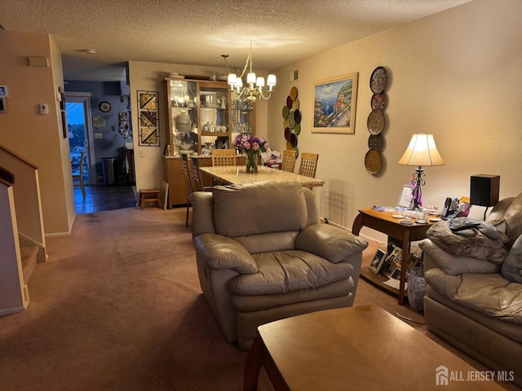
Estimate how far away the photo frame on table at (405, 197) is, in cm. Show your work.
Endpoints: (408, 184), (404, 207)
Real size ~ 22.6 cm
Size in pixels = sqrt((408 - 404)**2 + (207 - 184)**2) = 23 px
Focal length ~ 350 px
Distance from the camera = focal length * real size / size in pixels = 350 * 22.6 / 23 = 343.9 cm
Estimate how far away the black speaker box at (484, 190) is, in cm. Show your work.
Endpoints: (485, 174), (485, 207)
Real size ~ 24.6 cm
Size in pixels = 207 - 174 = 33 px
Distance from the camera = focal length * real size / size in pixels = 350 * 24.6 / 33 = 260.9 cm
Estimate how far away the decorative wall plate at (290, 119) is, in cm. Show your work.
Endpoints: (290, 111), (290, 128)
Real size ~ 29.5 cm
Size in pixels = 128 - 111 = 17 px
Distance from the camera = focal length * real size / size in pixels = 350 * 29.5 / 17 = 607.4 cm
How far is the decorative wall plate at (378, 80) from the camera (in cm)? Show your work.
Endpoints: (380, 66), (377, 94)
Real size ~ 32.7 cm
Size in pixels = sqrt((380 - 377)**2 + (94 - 66)**2) = 28 px
Distance from the camera = focal length * real size / size in pixels = 350 * 32.7 / 28 = 408.8 cm
